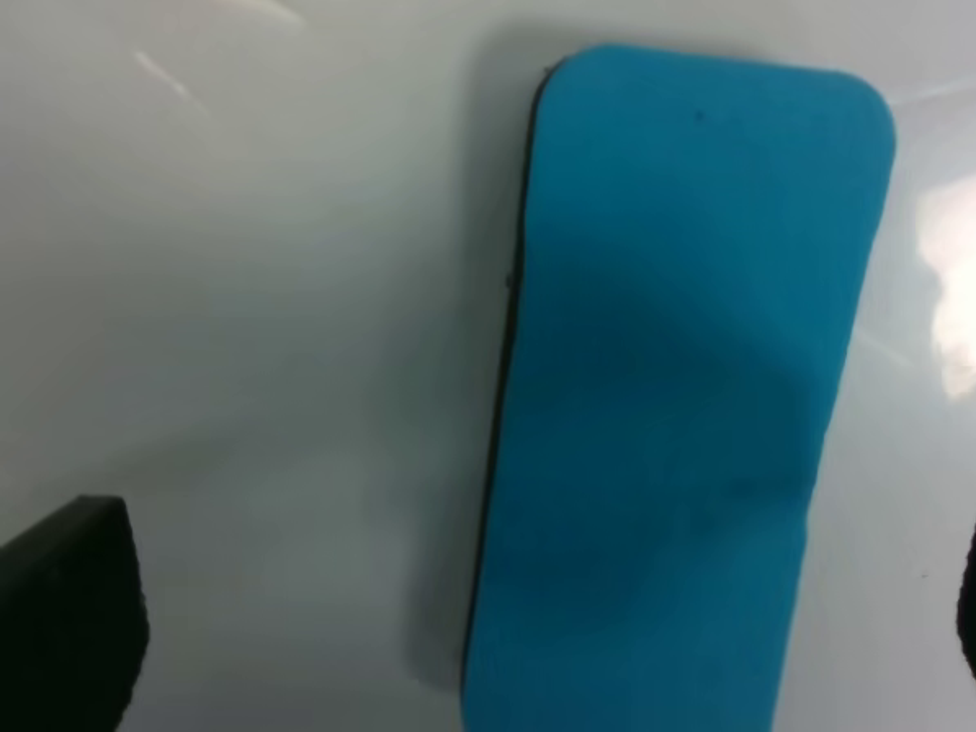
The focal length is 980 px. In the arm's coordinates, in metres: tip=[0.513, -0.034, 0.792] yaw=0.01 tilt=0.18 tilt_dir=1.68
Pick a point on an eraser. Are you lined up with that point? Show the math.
Eraser: at (687, 391)
Spot straight below the gripper: (553, 519)
Gap right in the image ≈ 0.019 m
Gap up in the image ≈ 0.019 m
Image right, in the arm's axes = (cos(yaw), sin(yaw)) = (cos(0.01), sin(0.01)) = (1.000, 0.010)
Image up, in the arm's axes = (-sin(yaw), cos(yaw)) = (-0.010, 1.000)
Move = gap right * image right + gap up * image up = 0.019 * (1.000, 0.010) + 0.019 * (-0.010, 1.000) = (0.019, 0.019) m
Goal = tip + move = (0.513, -0.034) + (0.019, 0.019) = (0.532, -0.015) m
Distance to move = sqrt(0.019^2 + 0.019^2) = 0.027 m
Lined up (within 0.02 m)? 0.027 >= 0.02, so no
